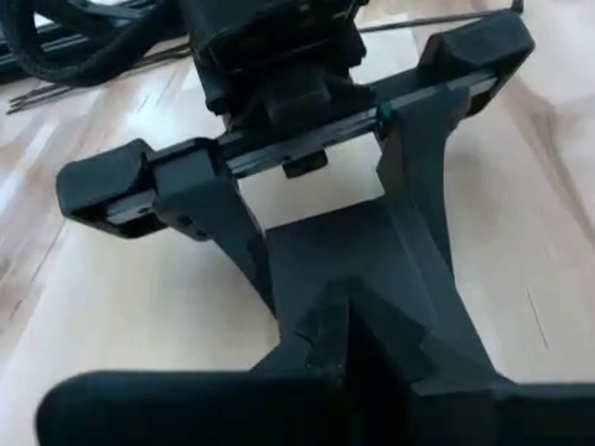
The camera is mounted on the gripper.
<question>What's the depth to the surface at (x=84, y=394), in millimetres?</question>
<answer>Maybe 34 mm.</answer>
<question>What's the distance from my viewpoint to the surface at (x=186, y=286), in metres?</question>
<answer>It's about 0.179 m away.</answer>
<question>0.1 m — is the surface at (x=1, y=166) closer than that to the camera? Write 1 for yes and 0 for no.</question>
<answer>0</answer>
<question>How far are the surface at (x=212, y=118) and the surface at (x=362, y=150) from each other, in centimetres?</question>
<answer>That's roughly 10.3 cm.</answer>
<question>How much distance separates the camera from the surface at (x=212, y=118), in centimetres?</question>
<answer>About 24.9 cm from the camera.</answer>
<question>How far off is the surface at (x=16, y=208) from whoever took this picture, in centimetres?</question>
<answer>About 25.3 cm.</answer>
